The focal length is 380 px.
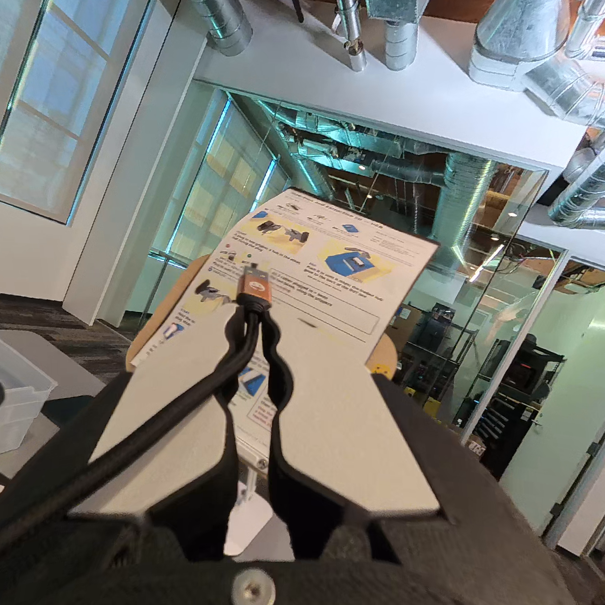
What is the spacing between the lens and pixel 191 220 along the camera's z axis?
15.477 feet

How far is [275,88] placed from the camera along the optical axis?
315.8 centimetres

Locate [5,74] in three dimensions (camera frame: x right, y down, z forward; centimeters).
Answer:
(-199.1, -150.5, 238.2)

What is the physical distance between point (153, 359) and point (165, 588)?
5.8 cm

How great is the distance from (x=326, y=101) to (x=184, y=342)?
3.30m

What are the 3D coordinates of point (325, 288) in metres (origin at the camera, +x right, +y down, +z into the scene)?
(0.025, -0.018, 0.539)

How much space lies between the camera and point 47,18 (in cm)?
250.7

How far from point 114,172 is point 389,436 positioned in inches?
153.11

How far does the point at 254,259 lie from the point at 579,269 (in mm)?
6149

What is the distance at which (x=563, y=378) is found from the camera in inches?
174.61

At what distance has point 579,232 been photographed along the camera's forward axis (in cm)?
367.0

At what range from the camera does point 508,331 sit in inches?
172.63

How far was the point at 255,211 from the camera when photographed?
636 millimetres

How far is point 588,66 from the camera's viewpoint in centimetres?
256.7

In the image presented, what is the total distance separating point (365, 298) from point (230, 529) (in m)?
0.37

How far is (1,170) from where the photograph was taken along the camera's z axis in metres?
2.53

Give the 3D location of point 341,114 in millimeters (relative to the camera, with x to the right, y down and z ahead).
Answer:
(246, -1395, 2999)
